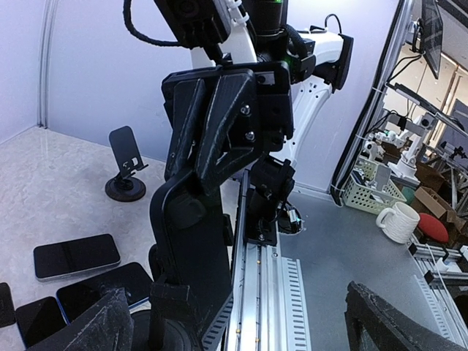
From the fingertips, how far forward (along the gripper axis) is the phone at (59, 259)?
Approximately 175 mm.
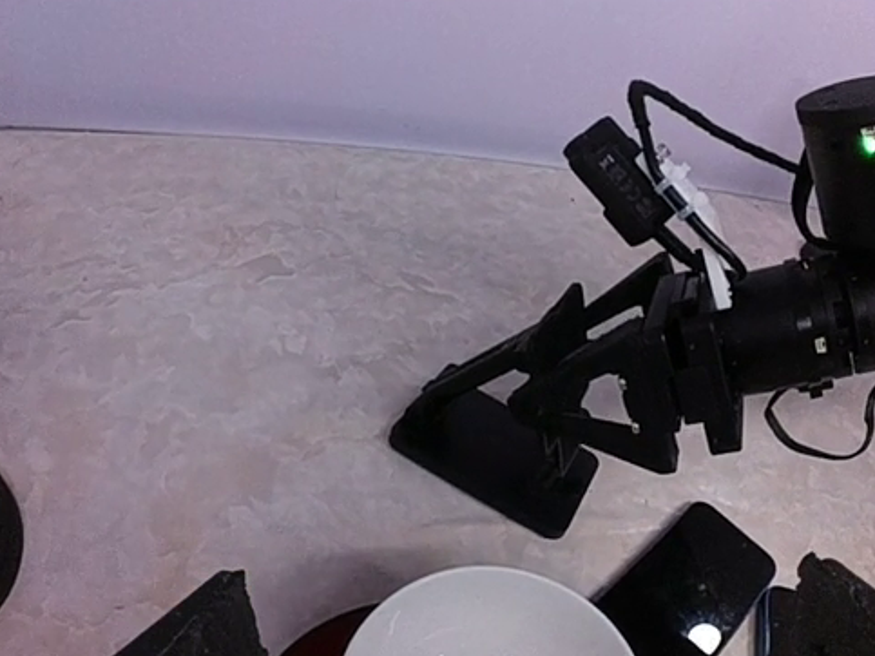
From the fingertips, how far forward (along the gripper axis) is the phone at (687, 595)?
Approximately 152 mm.
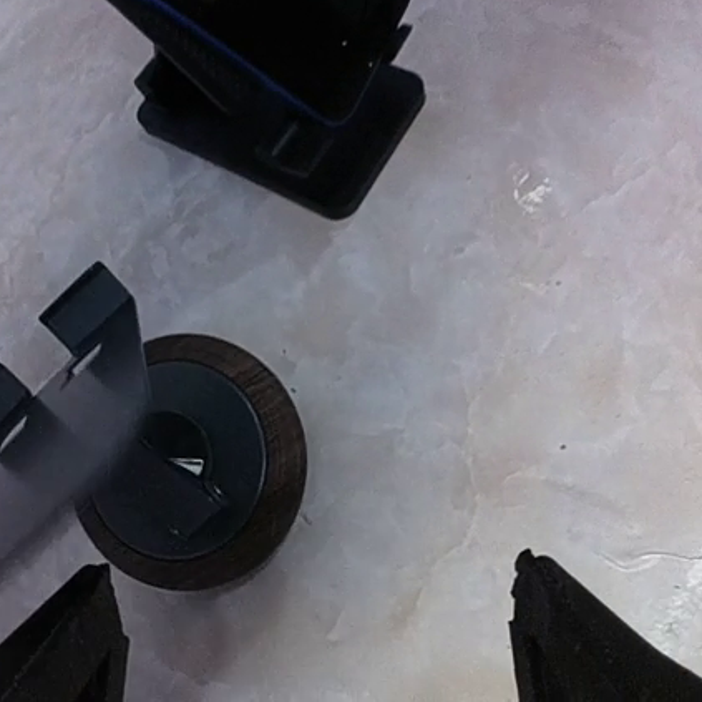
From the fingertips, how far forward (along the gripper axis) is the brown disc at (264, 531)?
Approximately 69 mm.
